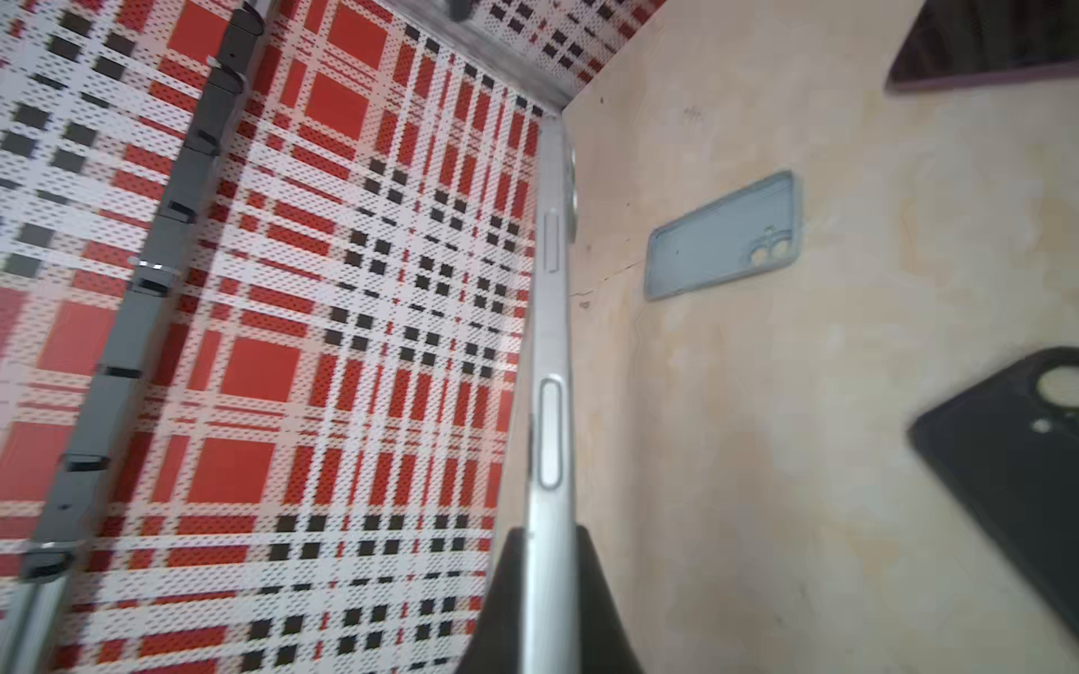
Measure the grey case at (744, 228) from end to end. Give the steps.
Physical size ≈ 14.5 cm
Endpoints: (647, 253), (800, 214)
Apparent size = √((800 − 647)² + (253 − 214)²) = 158 px
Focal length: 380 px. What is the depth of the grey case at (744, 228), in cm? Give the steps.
Distance from the camera = focal length × physical size / apparent size = 380 × 14.5 / 158 = 34.9 cm
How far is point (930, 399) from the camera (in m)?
0.20
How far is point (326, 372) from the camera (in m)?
0.52
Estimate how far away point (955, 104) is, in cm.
21.9
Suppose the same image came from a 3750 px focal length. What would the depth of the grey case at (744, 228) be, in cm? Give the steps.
Distance from the camera = focal length × physical size / apparent size = 3750 × 14.5 / 158 = 344.1 cm
